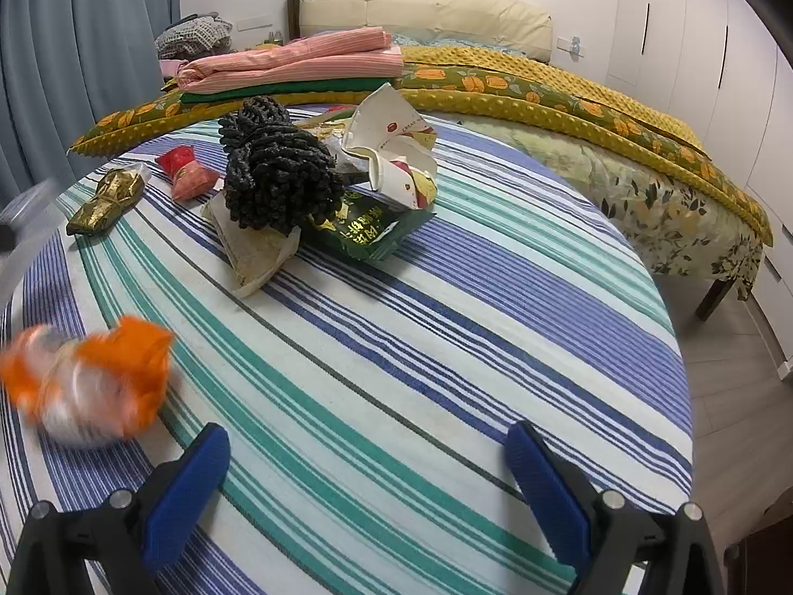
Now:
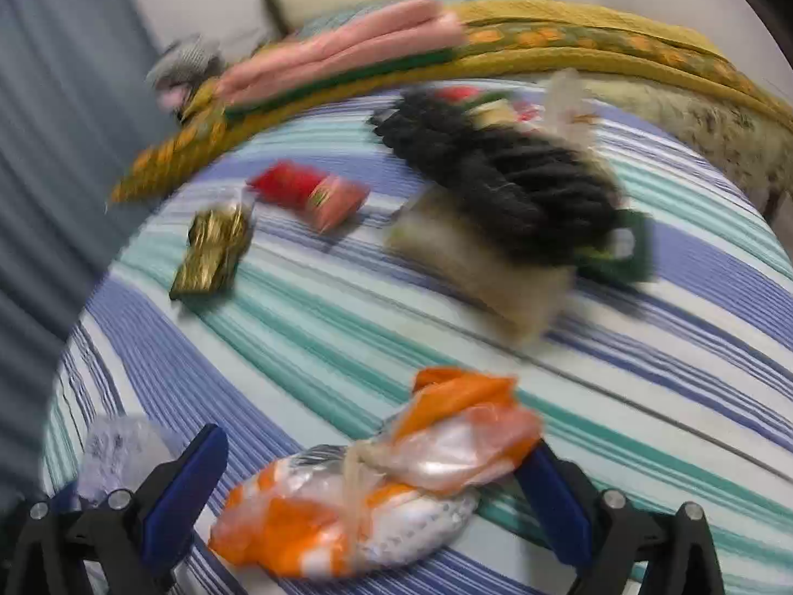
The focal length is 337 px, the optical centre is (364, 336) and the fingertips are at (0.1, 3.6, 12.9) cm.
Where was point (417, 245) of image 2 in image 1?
[210, 215]
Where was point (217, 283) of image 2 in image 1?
[97, 227]
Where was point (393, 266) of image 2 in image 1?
[199, 233]
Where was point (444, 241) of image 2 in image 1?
[219, 210]
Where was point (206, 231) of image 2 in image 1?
[107, 188]
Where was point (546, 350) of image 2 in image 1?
[265, 304]
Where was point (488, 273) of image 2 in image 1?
[231, 234]
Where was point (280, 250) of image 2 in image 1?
[145, 213]
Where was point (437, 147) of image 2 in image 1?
[237, 137]
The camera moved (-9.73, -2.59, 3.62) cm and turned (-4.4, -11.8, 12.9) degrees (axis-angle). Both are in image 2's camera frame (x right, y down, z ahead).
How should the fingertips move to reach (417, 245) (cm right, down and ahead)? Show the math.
In image 1: (210, 215)
Lens distortion: too large to triangulate
Depth ≈ 15.6 cm
Right of the camera ≈ 2.5 cm
Down from the camera ≈ -4.4 cm
From the fingertips = (right, down, depth) - fingertips = (2.5, -4.4, 15.6) - (0.1, 3.6, 12.9) = (2.4, -8.0, 2.7) cm
Between the fingers? no
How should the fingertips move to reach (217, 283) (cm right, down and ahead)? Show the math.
In image 1: (97, 227)
Lens distortion: too large to triangulate
Depth ≈ 20.1 cm
Right of the camera ≈ -9.5 cm
Down from the camera ≈ -3.5 cm
From the fingertips = (right, down, depth) - fingertips = (-9.5, -3.5, 20.1) - (0.1, 3.6, 12.9) = (-9.6, -7.1, 7.2) cm
Between the fingers? no
